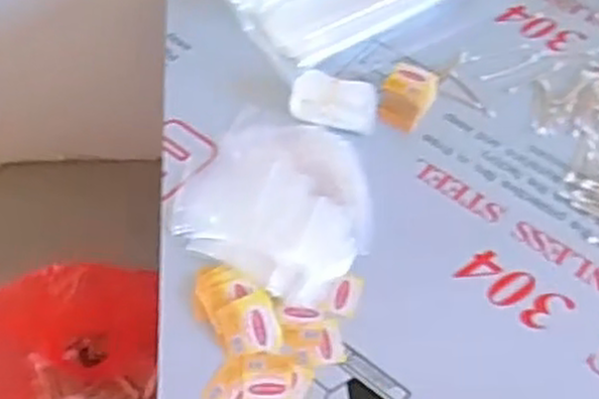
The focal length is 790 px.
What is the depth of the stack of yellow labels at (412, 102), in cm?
78.3
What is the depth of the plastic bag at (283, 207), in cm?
71.3
